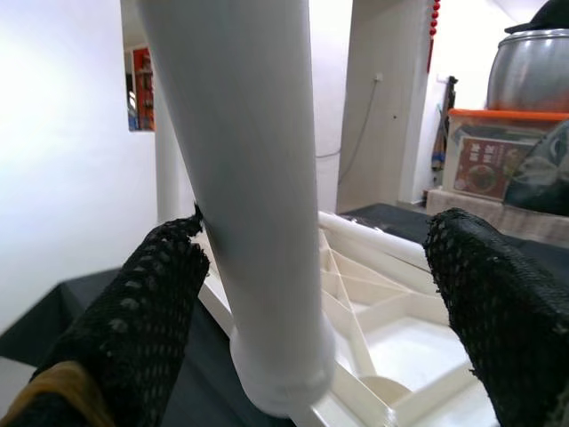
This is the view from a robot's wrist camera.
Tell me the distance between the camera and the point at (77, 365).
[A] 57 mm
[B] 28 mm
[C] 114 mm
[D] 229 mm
A
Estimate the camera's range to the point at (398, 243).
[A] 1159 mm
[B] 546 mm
B
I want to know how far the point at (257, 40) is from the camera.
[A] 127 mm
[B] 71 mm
B
